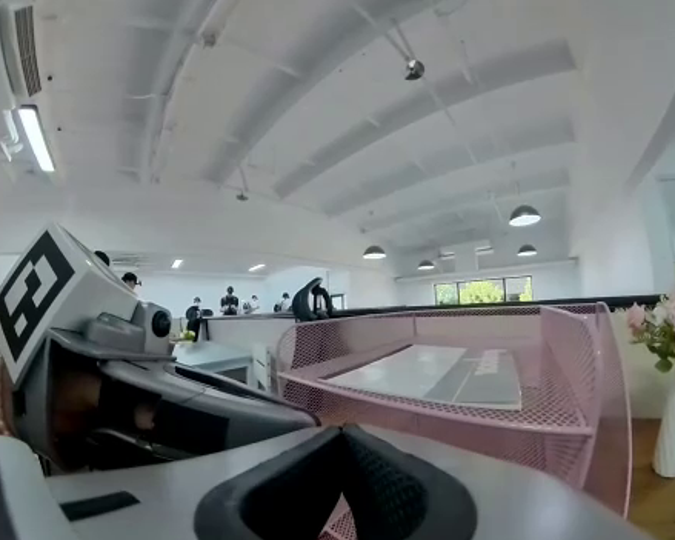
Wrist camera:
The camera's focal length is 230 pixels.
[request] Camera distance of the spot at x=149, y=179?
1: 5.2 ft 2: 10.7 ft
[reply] 2
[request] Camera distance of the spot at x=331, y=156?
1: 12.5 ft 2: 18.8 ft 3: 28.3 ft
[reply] 1
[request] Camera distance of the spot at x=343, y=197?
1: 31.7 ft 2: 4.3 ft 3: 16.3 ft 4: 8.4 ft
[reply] 3
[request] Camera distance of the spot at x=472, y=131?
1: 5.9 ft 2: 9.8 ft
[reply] 2
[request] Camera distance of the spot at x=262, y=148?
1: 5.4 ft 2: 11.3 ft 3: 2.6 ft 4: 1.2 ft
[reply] 2
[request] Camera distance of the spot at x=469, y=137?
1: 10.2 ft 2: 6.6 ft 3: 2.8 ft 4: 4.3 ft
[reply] 1
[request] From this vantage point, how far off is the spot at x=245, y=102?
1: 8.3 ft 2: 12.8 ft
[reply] 1
